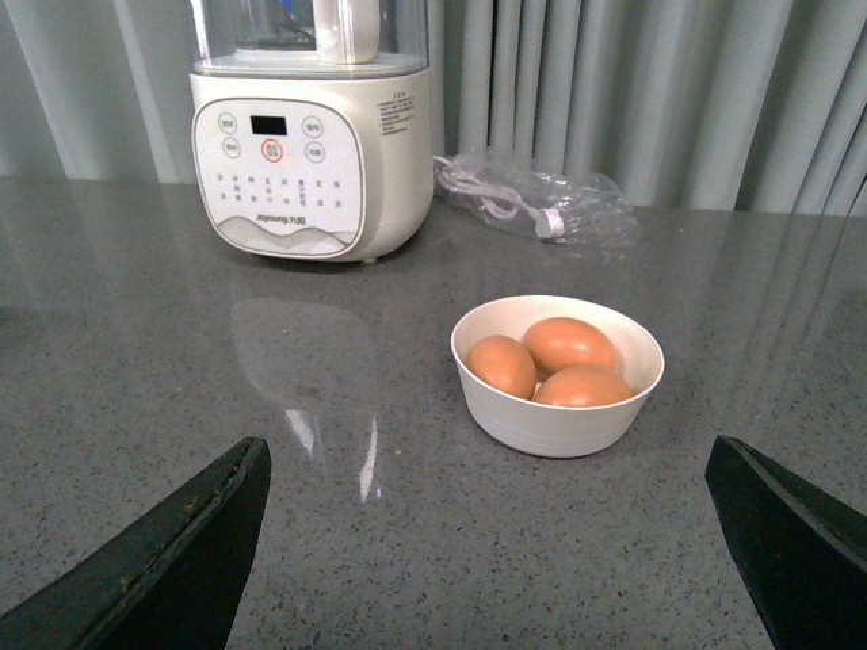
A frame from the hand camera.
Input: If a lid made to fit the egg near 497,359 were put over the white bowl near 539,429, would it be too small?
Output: Yes.
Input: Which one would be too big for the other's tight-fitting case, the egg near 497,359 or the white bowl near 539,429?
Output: The white bowl.
